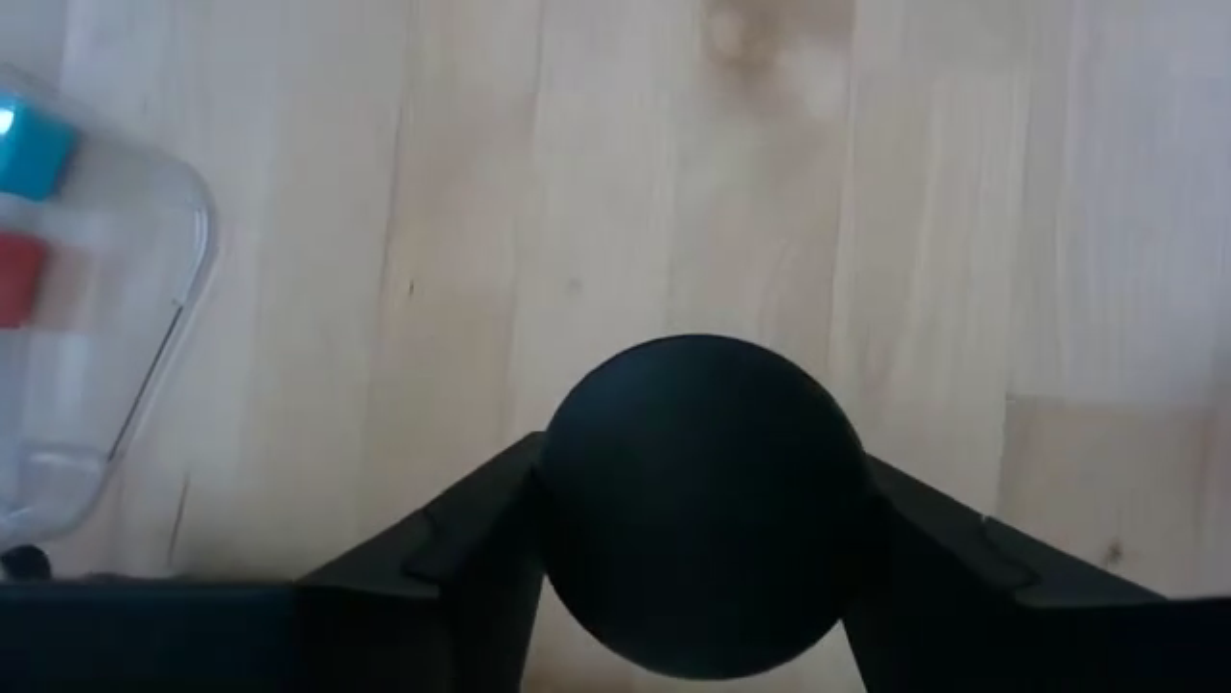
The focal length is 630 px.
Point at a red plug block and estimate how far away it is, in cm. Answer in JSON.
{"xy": [24, 251], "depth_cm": 22.3}
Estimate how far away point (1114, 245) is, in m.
0.163
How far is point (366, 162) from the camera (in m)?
0.206
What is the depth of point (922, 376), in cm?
17.1
